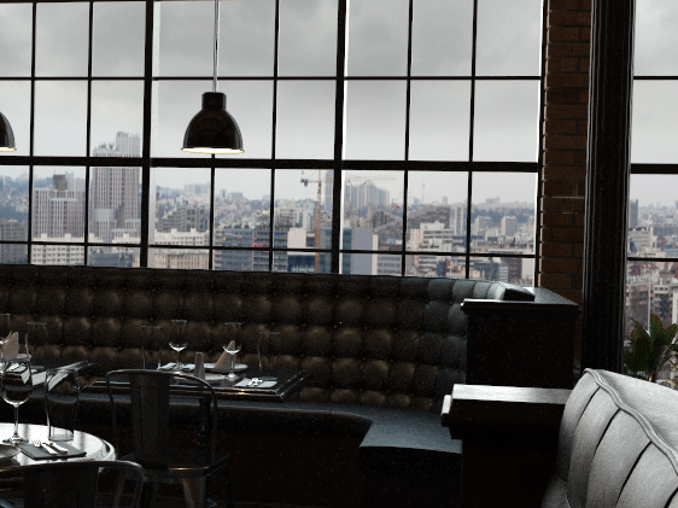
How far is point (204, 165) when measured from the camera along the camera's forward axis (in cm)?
678

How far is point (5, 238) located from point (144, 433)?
127 inches

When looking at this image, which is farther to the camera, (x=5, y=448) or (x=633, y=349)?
(x=633, y=349)

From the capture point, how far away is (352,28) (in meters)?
6.68

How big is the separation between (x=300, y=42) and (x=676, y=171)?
239 centimetres

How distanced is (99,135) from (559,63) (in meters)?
2.90

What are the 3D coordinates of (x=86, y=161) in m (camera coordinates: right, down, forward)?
(-1.64, -0.60, 6.87)

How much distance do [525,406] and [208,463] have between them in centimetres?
304

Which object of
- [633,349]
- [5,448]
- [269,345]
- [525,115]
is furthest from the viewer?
[525,115]

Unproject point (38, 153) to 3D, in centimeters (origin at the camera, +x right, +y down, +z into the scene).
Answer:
(-197, -66, 692)

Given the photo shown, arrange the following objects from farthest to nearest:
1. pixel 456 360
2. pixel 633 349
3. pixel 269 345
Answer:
1. pixel 633 349
2. pixel 456 360
3. pixel 269 345

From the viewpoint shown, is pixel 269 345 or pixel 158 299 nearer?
pixel 269 345

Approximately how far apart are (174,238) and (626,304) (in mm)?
2819

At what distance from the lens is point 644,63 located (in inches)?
255

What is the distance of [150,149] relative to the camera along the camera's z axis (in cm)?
675

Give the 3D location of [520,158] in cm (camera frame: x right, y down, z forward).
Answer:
(110, -58, 656)

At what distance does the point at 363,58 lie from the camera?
6.67 m

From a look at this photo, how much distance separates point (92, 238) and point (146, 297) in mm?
878

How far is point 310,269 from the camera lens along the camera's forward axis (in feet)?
22.0

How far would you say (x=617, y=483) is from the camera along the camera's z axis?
0.96m

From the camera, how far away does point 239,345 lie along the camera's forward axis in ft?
15.8

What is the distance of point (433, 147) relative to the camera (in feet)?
21.7

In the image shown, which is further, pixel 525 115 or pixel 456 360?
pixel 525 115
